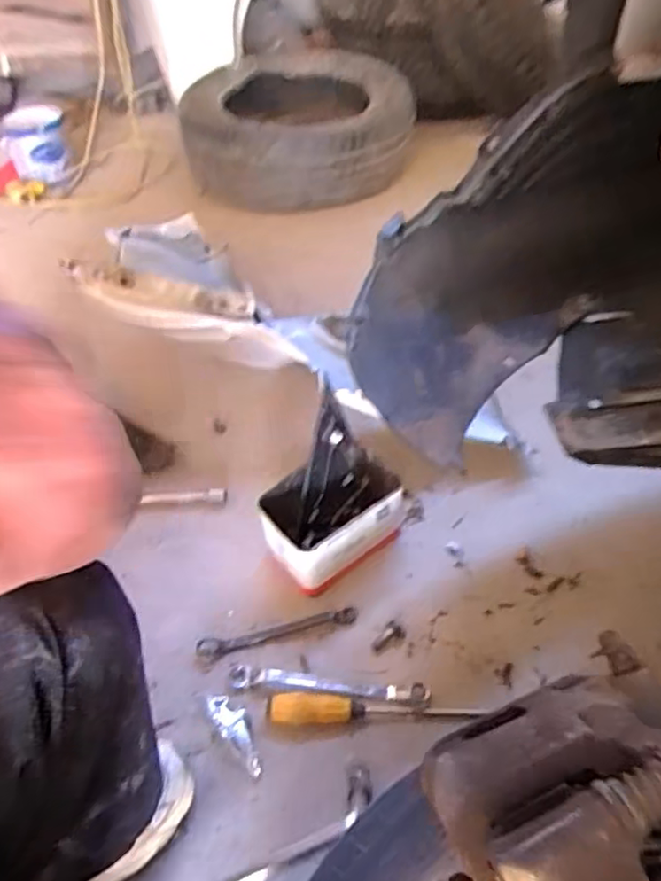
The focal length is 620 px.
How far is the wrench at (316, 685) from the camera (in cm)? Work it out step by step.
Edges: (229, 677), (430, 694)
Actual size across the line of sight ~ 22.9 cm
Size in pixels = sqrt((430 - 229)**2 + (694 - 677)**2) = 202 px
Distance from the camera = focal length * actual size / size in pixels = 620 * 22.9 / 202 = 70.3 cm
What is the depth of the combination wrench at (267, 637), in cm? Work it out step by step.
Edges: (195, 652), (356, 618)
Actual size across the line of sight ~ 20.0 cm
Size in pixels = sqrt((356 - 195)**2 + (652 - 618)**2) = 165 px
Distance from the camera = focal length * actual size / size in pixels = 620 * 20.0 / 165 = 75.2 cm
